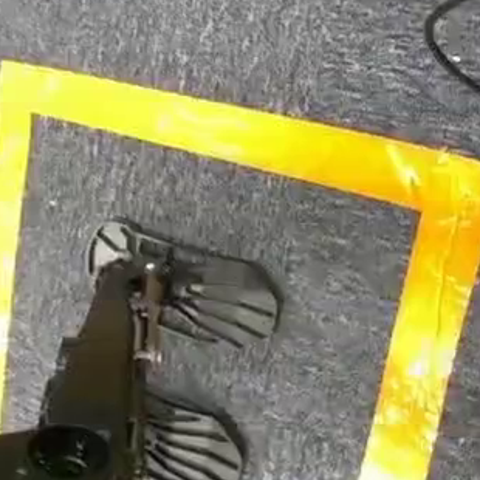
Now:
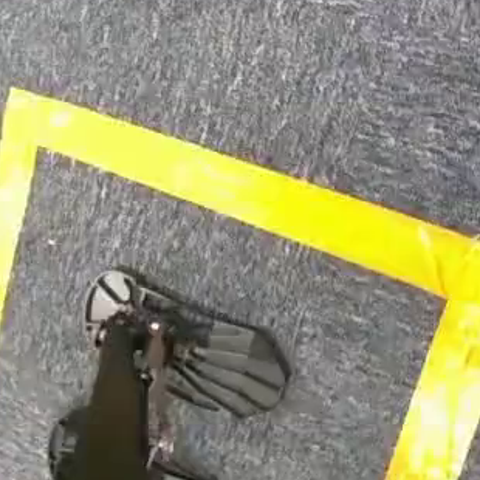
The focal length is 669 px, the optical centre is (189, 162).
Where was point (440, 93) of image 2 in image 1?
[397, 15]
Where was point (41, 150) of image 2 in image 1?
[35, 117]
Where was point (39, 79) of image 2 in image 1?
[27, 49]
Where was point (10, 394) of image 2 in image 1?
[27, 352]
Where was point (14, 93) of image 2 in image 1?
[5, 65]
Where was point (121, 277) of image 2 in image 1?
[118, 227]
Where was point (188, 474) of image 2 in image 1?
[195, 407]
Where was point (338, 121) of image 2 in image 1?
[305, 54]
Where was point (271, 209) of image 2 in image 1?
[251, 146]
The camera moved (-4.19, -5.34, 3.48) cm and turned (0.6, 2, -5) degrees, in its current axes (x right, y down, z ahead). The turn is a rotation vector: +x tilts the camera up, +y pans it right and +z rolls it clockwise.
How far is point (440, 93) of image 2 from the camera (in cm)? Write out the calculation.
Match in image 1: (397, 15)
Lens distortion: small
Corrected for the turn = (397, 15) rotated by (-0.6, -2, 5) degrees = (383, 41)
Disparity in x = 383 − 440 = -57 px
Pixels from centre = 383 − 189 = 194 px
Depth = (focal length × move right − pixels from centre × move ahead) ÷ disparity = (669 × (-4.19) − 194 × 3.48) ÷ (-57) = (-2803.11 − 675.12) ÷ (-57) = -3478.23 ÷ (-57) = 61.0 cm
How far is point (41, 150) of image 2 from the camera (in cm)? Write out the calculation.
Match in image 1: (35, 117)
Lens distortion: small
Corrected for the turn = (35, 117) rotated by (-0.6, -2, 5) degrees = (15, 109)
Disparity in y = 109 − 150 = -41 px
Pixels from centre = 109 − 162 = -53 px
Depth = (focal length × move down − pixels from centre × move ahead) ÷ disparity = (669 × (-5.34) − (-53) × 3.48) ÷ (-41) = (-3572.46 − (-184.44)) ÷ (-41) = -3388.02 ÷ (-41) = 82.6 cm
